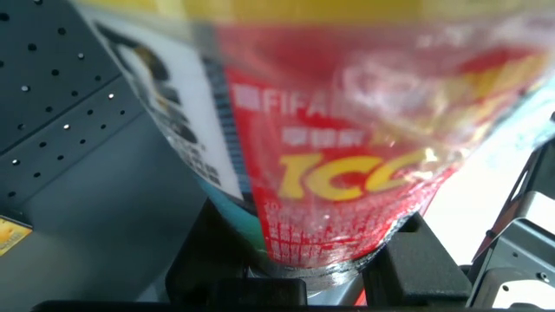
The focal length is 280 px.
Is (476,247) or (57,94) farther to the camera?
(476,247)

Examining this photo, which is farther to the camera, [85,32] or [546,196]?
[546,196]

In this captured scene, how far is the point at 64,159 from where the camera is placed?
0.29 m

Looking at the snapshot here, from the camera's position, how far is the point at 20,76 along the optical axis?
222 mm

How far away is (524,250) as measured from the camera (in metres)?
0.37

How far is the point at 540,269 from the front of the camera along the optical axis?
363mm

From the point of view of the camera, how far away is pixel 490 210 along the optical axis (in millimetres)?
398

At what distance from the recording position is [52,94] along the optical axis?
246mm

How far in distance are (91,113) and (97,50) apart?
0.213ft

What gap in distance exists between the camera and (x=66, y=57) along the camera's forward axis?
0.24 m

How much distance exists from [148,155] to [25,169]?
106 mm

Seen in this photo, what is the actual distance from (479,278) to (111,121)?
48.0 cm

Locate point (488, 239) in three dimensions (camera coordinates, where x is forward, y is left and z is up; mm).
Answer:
(382, -290, -109)

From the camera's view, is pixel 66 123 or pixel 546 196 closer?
pixel 66 123

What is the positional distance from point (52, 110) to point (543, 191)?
0.59 m

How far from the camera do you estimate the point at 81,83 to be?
0.26 metres

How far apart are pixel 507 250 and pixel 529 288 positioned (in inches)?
1.88

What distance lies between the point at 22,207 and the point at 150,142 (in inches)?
5.24

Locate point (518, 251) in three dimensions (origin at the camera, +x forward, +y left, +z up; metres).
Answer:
(0.369, -0.319, -0.121)

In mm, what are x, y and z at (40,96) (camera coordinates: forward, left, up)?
(239, 200, 54)

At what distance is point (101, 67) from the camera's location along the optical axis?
0.873ft
